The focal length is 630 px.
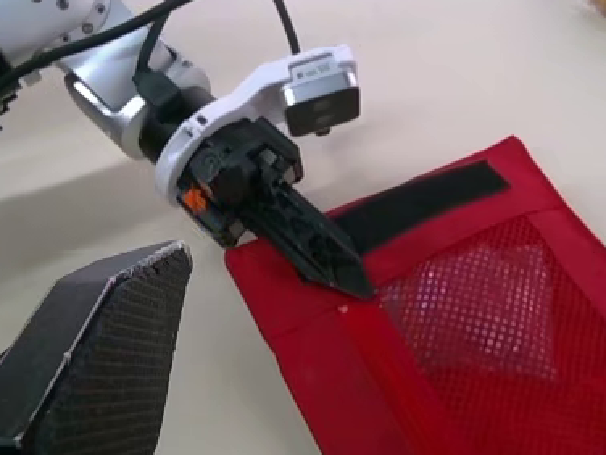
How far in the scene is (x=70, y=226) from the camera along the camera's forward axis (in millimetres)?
368

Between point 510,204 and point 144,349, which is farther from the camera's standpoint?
point 510,204

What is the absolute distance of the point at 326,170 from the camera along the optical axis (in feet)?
1.29

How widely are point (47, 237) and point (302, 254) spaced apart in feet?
0.51

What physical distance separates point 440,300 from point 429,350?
0.092 ft

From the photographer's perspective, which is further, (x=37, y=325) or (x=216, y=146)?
(x=216, y=146)

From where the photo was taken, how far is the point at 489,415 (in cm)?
26.2

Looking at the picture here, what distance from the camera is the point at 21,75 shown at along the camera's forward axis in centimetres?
32.4

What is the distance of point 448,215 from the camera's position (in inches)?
13.11

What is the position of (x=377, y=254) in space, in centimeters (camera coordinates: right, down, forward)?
(3.8, 1.3, 31.9)

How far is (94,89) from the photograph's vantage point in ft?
1.09

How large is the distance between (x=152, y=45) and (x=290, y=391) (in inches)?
7.46

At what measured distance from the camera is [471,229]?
12.87 inches

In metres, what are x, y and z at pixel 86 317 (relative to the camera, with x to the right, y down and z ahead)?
(-0.024, 0.010, 0.071)

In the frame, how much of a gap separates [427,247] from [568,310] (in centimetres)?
7.5

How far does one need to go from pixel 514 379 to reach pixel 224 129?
182 mm

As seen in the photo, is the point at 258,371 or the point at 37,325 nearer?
the point at 37,325

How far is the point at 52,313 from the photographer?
0.238 feet

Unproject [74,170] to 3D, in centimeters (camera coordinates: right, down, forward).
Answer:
(-14.3, -3.6, 40.3)

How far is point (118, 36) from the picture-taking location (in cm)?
32.7

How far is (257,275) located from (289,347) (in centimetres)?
4.4
